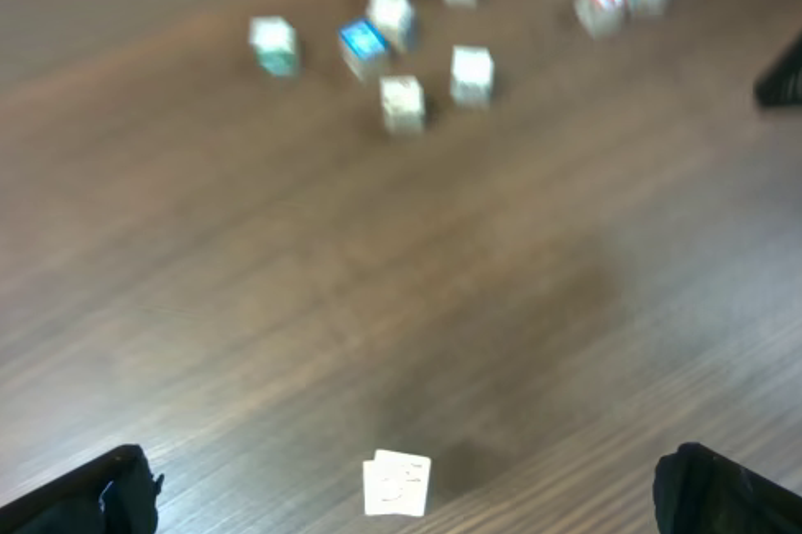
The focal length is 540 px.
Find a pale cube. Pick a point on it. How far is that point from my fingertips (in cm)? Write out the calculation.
Where the fingertips would meet: at (406, 474), depth ≈ 9.5 cm
Pale cube: at (273, 36), depth ≈ 46.4 cm
Ahead = object depth - fingertip depth = 46.4 - 9.5 = 36.9 cm
Right of the fingertips ≈ -12.0 cm
Down from the fingertips ≈ -25.1 cm
Total distance = √(ahead² + right² + down²) = √(36.9² + (-12.0)² + (-25.1)²) = 46.2 cm
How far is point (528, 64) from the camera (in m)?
0.487
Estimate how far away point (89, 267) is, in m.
0.425
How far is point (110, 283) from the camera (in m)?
0.420
